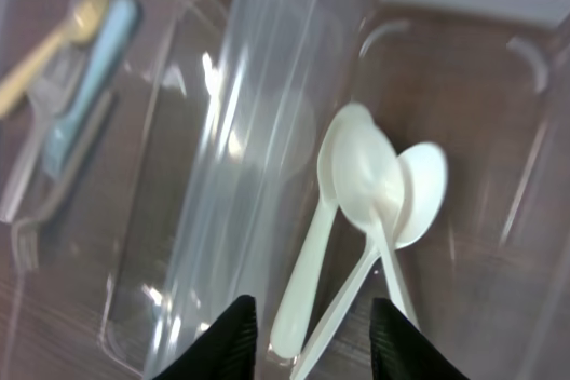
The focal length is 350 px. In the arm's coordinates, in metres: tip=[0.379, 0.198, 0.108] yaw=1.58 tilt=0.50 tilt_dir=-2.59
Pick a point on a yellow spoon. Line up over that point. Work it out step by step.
Yellow spoon: at (77, 29)
Where the gripper would land: (366, 243)
Gap right in the image ≈ -0.231 m
Gap up in the image ≈ 0.155 m
Image right, in the arm's axes = (cos(yaw), sin(yaw)) = (cos(1.58), sin(1.58)) = (-0.009, 1.000)
Image up, in the arm's axes = (-sin(yaw), cos(yaw)) = (-1.000, -0.009)
Move = gap right × image right + gap up × image up = -0.231 × (-0.009, 1.000) + 0.155 × (-1.000, -0.009) = (-0.153, -0.232) m
Goal = tip + move = (0.379, 0.198) + (-0.153, -0.232) = (0.226, -0.034) m
Length of the move = √((-0.153)² + (-0.232)²) = 0.278 m
Already lined up (within 0.02 m)? 0.278 ≥ 0.02, so no
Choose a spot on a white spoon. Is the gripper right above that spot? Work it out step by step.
White spoon: at (422, 159)
Where the gripper would land: (366, 243)
Gap right in the image ≈ 0.030 m
Gap up in the image ≈ 0.049 m
Image right, in the arm's axes = (cos(yaw), sin(yaw)) = (cos(1.58), sin(1.58)) = (-0.009, 1.000)
Image up, in the arm's axes = (-sin(yaw), cos(yaw)) = (-1.000, -0.009)
Move = gap right × image right + gap up × image up = 0.030 × (-0.009, 1.000) + 0.049 × (-1.000, -0.009) = (-0.049, 0.030) m
Goal = tip + move = (0.379, 0.198) + (-0.049, 0.030) = (0.330, 0.228) m
Length of the move = √((-0.049)² + 0.030²) = 0.057 m
Lined up (within 0.02 m)? 0.057 ≥ 0.02, so no
